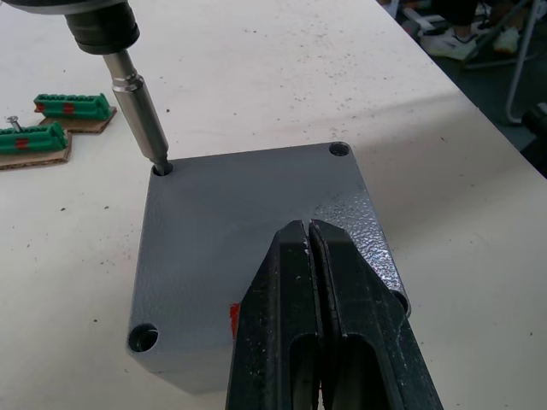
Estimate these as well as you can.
Compute the norm of the vector from the surface at (519, 275) to the lid seen at (249, 247). Report lengths in meters. Just the number.
Answer: 0.134
the surface at (231, 33) or the surface at (167, 179) nearer to camera
Answer: surface at (167, 179)
In this picture, how far from the camera is the lid seen at (249, 247)? Report lengths in meters. Just the number.
Answer: 0.104
Checking: how far is the surface at (172, 358) from my camera right now? Report lengths in meters. Just the number.
Answer: 0.089
Which of the two, the surface at (397, 46) or the surface at (519, 275), is further from the camera?
Answer: surface at (397, 46)
How long would a straight line from the surface at (180, 64) to the surface at (167, 179) be? Report lengths in meters. Just the number.
Answer: 0.195
From the camera, how far is the surface at (180, 64)? Report lengths in meters. Just the number.
Answer: 0.281
Depth to the surface at (93, 142), please. Report lengths in meters. Just the number.
Answer: 0.225
